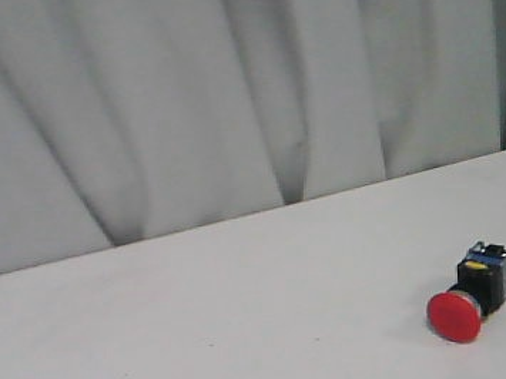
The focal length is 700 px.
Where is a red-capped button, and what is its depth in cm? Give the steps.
Location: (452, 312)
Edge pixels: (428, 316), (481, 316)
Size in the image = 481 - 428 = 53 px
True size ≈ 3.7 cm
Depth = focal length · true size / size in the image = 700 · 3.7 / 53 = 48.9 cm
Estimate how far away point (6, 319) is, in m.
0.60
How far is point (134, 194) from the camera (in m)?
0.64
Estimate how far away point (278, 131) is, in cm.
63.5
